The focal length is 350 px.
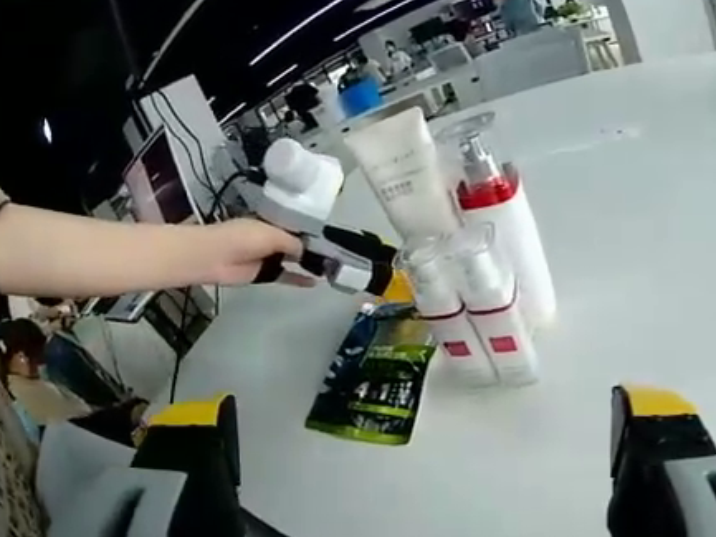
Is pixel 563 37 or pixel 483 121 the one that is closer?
pixel 483 121

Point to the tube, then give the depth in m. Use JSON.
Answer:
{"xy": [399, 177], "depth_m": 0.219}

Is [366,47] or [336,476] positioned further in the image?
[366,47]

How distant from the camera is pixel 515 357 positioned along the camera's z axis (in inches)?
7.70

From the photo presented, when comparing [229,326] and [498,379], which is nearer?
[498,379]

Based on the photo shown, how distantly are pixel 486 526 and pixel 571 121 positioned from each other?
2.170 feet

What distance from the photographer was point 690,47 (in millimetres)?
1163

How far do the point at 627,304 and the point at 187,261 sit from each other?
0.36 m

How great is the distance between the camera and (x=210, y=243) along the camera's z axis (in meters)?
0.28

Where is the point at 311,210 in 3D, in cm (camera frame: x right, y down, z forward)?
(-4.1, -4.9, 29.6)

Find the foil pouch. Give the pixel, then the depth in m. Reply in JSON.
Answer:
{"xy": [376, 375], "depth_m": 0.294}

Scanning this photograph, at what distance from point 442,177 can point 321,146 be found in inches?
114.70

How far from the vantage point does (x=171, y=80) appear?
3619 mm

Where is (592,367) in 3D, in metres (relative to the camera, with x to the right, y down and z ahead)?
(0.152, 0.071, 0.186)

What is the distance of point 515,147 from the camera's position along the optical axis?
55.3 cm

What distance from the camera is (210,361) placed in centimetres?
50.7

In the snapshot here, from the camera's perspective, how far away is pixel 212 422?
8.7cm

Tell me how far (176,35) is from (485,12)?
12.783ft

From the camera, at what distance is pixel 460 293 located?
0.18 metres
